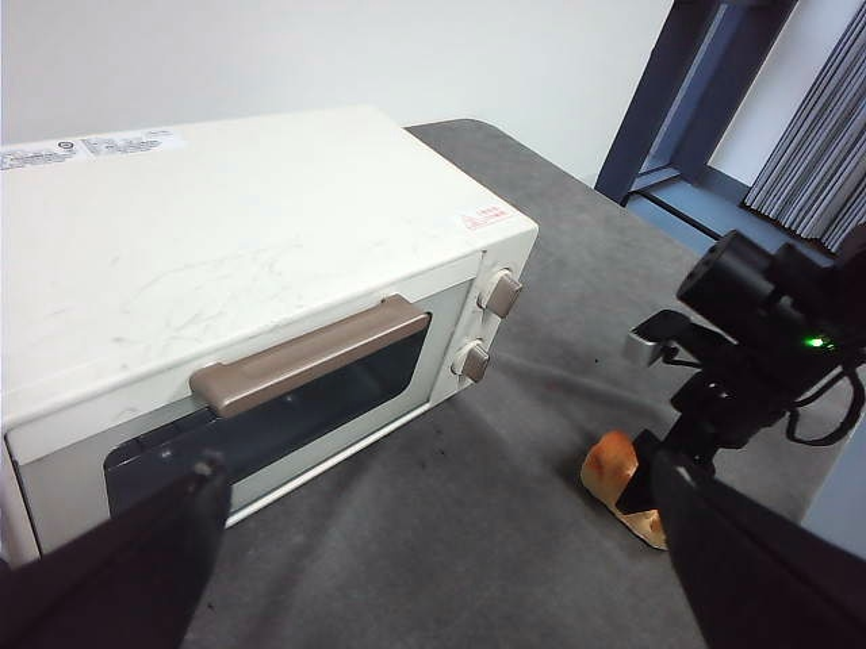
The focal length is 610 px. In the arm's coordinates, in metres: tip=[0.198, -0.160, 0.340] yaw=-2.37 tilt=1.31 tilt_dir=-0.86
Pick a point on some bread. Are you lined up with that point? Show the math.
Bread: at (612, 468)
Spot straight below the gripper: below the picture
Error right in the picture ≈ 0.201 m
Error up in the picture ≈ 0.269 m
Picture right, in the arm's axes = (cos(yaw), sin(yaw)) = (cos(-2.37), sin(-2.37)) = (-0.717, -0.697)
Picture up, in the arm's axes = (-sin(yaw), cos(yaw)) = (0.697, -0.717)
Move = error right × picture right + error up × picture up = 0.201 × (-0.717, -0.697) + 0.269 × (0.697, -0.717) = (0.043, -0.333) m
Target = tip + move = (0.198, -0.160) + (0.043, -0.333) = (0.241, -0.493) m
Length of the move = √(0.043² + (-0.333)²) = 0.336 m
Lined up (within 0.02 m)? 0.336 ≥ 0.02, so no
